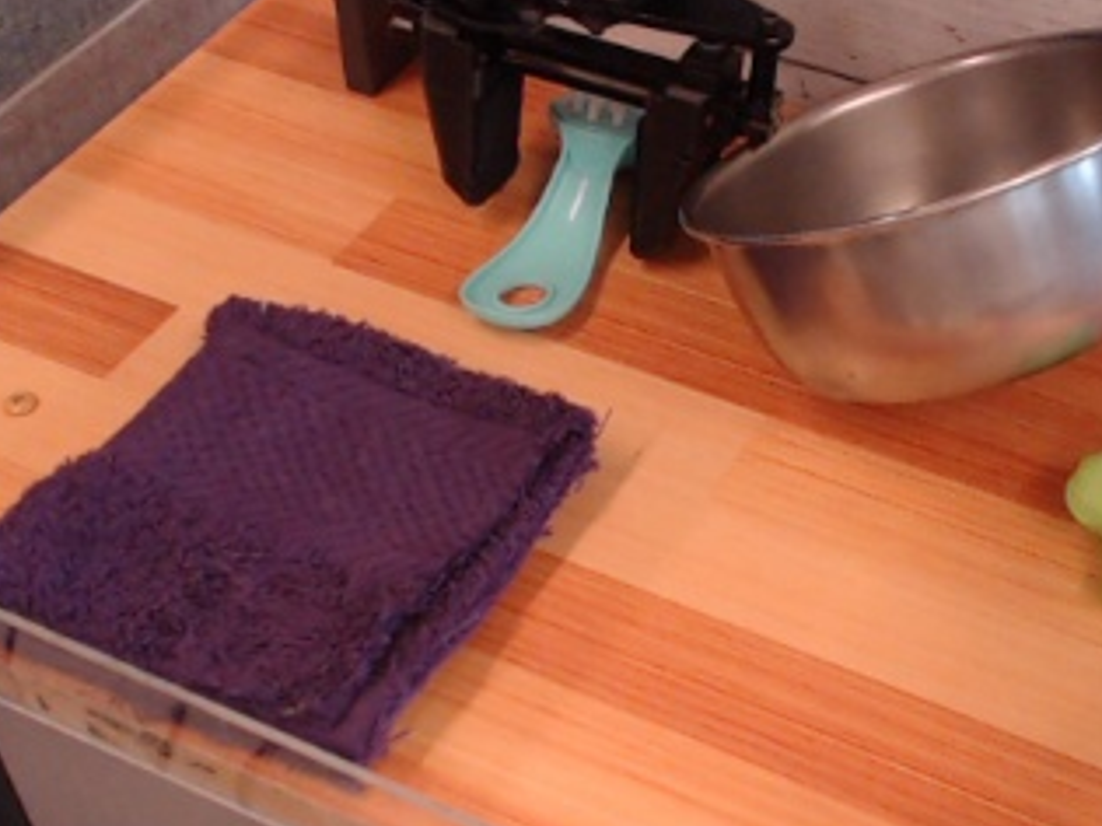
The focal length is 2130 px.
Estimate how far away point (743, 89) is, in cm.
51.0
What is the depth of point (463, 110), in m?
0.523
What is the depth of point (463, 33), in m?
0.513
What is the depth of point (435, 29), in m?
0.512
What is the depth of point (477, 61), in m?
0.517
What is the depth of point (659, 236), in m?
0.527
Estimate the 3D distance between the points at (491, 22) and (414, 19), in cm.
2.0
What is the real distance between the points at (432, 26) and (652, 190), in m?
0.066
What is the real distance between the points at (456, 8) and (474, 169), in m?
0.043
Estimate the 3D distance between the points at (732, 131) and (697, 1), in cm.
3.1
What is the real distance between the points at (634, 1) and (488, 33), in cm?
4.2
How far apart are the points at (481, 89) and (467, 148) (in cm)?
1.5
